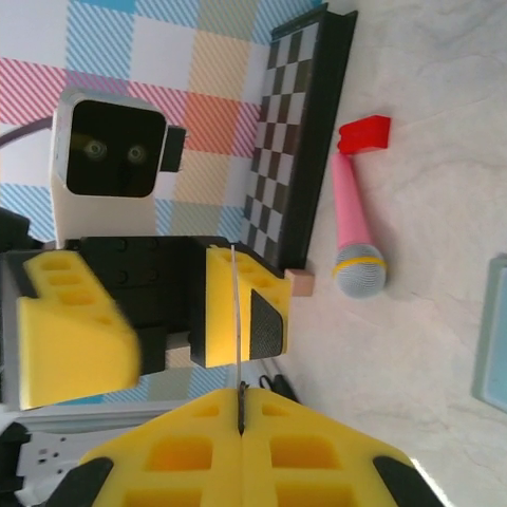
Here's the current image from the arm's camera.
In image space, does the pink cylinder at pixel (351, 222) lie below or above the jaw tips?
above
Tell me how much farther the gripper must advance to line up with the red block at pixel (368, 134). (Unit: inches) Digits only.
14.6
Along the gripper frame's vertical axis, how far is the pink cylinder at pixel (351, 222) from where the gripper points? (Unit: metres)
down: 0.087
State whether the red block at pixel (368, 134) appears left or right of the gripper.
right
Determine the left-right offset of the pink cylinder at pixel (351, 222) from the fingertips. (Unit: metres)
right: 0.117
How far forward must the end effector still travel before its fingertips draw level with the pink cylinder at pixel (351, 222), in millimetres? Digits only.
334
